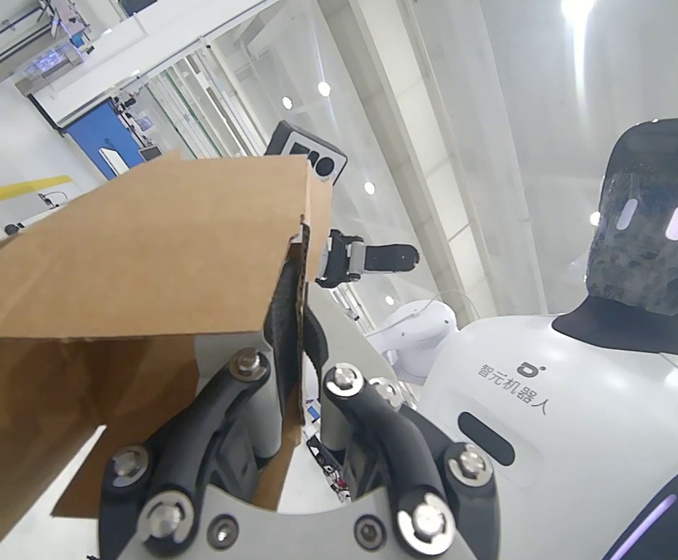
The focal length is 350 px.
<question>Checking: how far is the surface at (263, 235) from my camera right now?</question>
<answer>Approx. 9.6 cm.</answer>
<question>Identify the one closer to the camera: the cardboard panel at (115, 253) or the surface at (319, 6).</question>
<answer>The cardboard panel at (115, 253).</answer>
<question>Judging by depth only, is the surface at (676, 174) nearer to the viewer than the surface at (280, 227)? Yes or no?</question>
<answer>No.</answer>
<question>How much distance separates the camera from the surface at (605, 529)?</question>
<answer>Approx. 27.9 cm.</answer>
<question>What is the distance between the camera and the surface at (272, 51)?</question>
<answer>Approx. 554.9 cm.</answer>
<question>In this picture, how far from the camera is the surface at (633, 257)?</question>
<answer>Approx. 40.4 cm.</answer>
